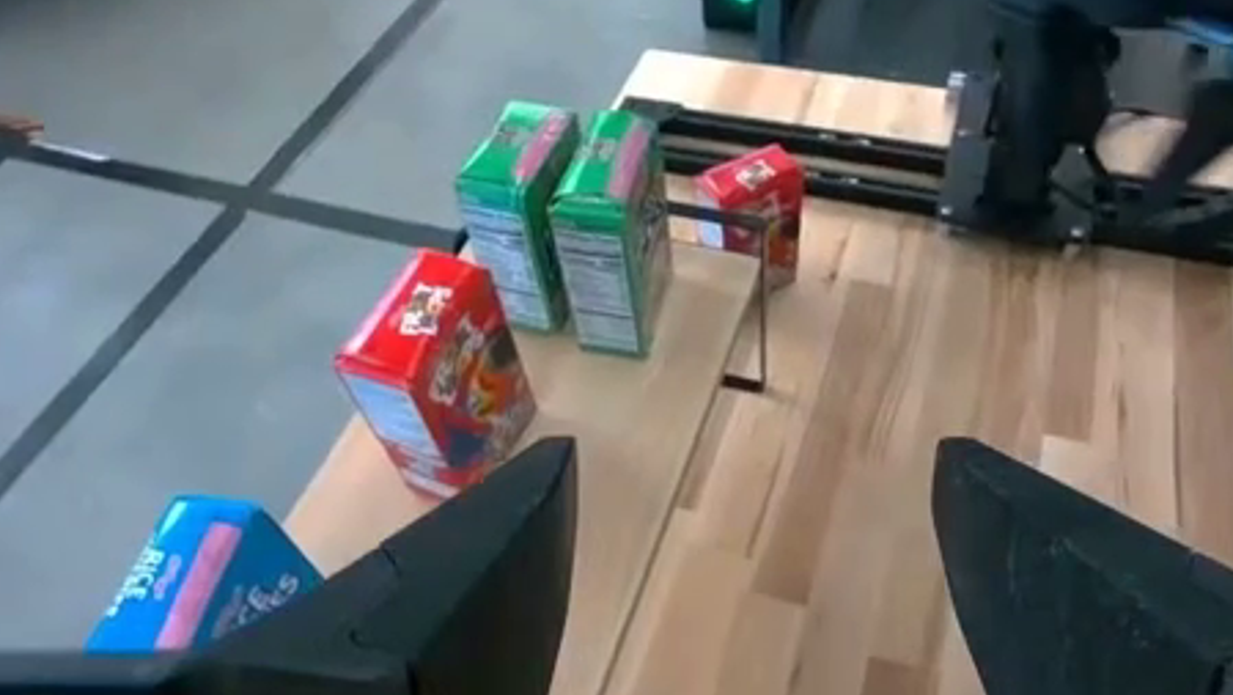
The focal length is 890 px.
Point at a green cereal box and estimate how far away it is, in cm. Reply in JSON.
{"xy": [611, 212], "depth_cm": 43.6}
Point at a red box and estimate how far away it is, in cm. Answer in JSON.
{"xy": [427, 363], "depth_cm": 39.0}
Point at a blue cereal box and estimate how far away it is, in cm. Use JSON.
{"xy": [221, 570], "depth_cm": 32.8}
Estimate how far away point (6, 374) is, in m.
1.836
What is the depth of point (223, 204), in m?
2.143
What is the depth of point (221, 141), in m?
2.303
